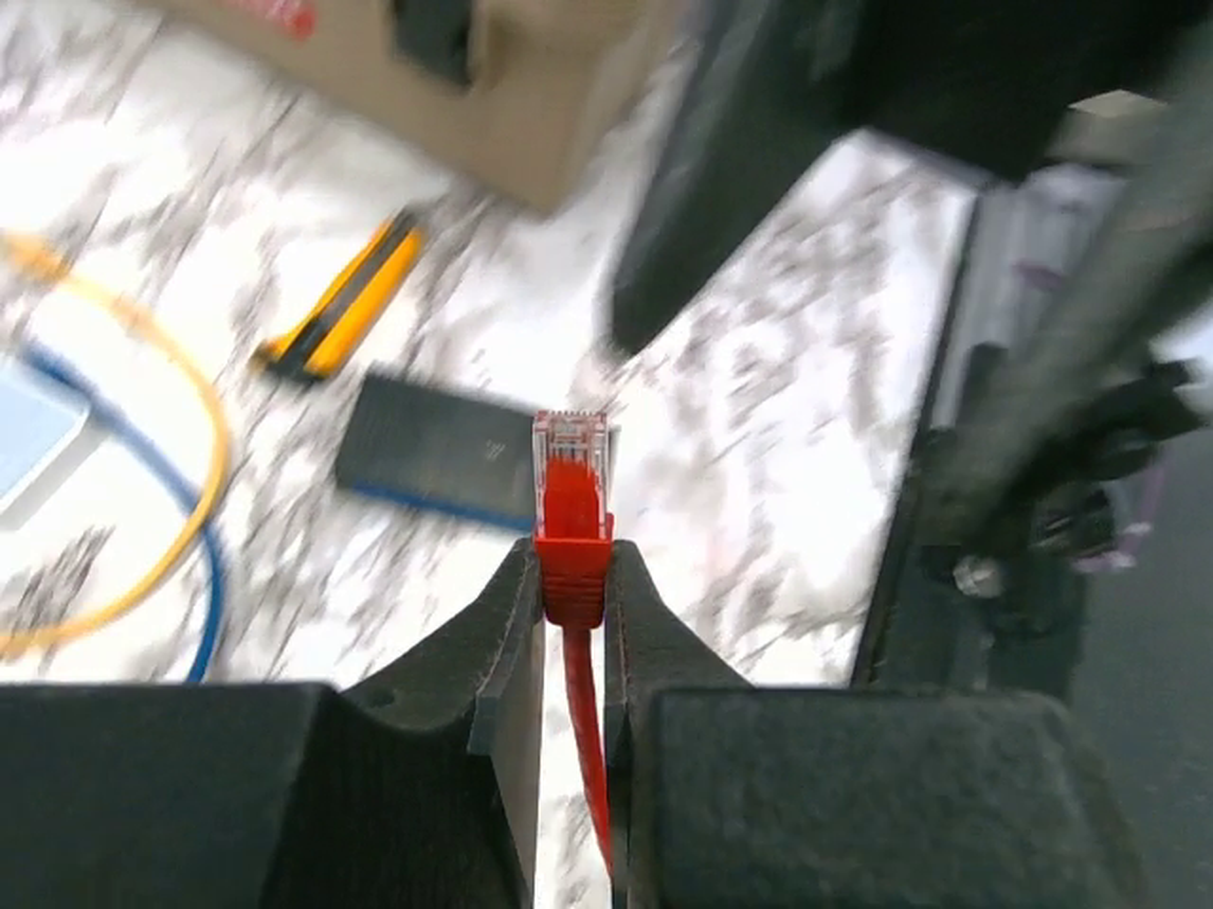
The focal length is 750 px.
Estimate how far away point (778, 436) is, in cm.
47.9
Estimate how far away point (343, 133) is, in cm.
49.3
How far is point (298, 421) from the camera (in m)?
0.403
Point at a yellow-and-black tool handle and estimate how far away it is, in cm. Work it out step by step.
Position in the image: (306, 355)
Edges: (331, 284), (371, 325)
Size in the image = √((371 - 331)² + (325 - 284)²) = 57 px
Real size ≈ 3.3 cm
Distance from the camera = focal length × real size / size in the image = 750 × 3.3 / 57 = 43.4 cm
